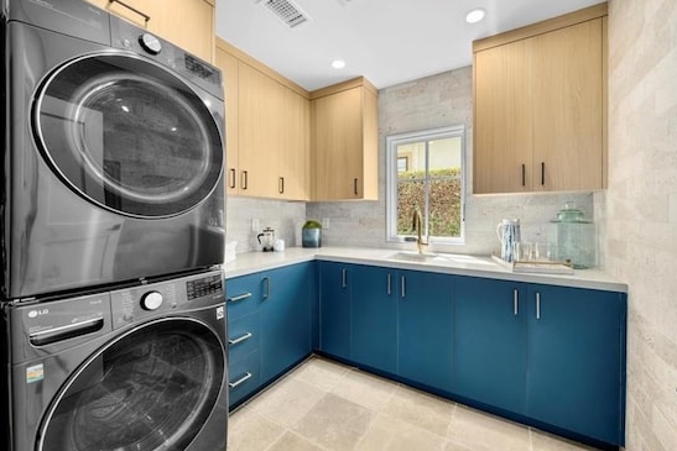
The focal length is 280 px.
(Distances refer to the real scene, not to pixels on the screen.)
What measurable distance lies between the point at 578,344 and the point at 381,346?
3.88 feet

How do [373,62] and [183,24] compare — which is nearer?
[183,24]

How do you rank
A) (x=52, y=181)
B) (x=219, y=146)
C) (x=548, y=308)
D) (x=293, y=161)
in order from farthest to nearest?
(x=293, y=161) → (x=548, y=308) → (x=219, y=146) → (x=52, y=181)

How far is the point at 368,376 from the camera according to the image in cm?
219

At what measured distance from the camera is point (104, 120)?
0.93 meters

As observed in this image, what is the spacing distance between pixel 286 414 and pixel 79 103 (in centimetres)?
185

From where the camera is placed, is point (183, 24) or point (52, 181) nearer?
point (52, 181)

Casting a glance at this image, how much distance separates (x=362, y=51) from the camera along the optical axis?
83.9 inches

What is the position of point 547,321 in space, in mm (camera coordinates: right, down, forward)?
(1159, 531, 1527)

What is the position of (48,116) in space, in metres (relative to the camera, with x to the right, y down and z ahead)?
(-0.82, -0.31, 0.83)

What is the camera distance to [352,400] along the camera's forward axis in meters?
1.91

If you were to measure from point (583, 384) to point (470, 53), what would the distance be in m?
2.27

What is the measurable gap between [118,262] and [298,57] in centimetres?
197

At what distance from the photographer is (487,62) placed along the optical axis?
1.91 m

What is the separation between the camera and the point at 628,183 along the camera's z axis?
4.23 feet

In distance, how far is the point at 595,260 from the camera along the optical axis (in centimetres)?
176

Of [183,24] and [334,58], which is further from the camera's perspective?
[334,58]

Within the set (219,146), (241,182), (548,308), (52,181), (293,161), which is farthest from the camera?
(293,161)

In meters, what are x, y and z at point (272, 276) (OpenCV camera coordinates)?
(-0.46, 0.36, 2.04)

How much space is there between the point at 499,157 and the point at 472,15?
2.94 feet

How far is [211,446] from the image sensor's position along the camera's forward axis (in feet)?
4.10

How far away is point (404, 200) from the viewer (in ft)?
9.16

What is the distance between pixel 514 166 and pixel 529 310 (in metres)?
0.92
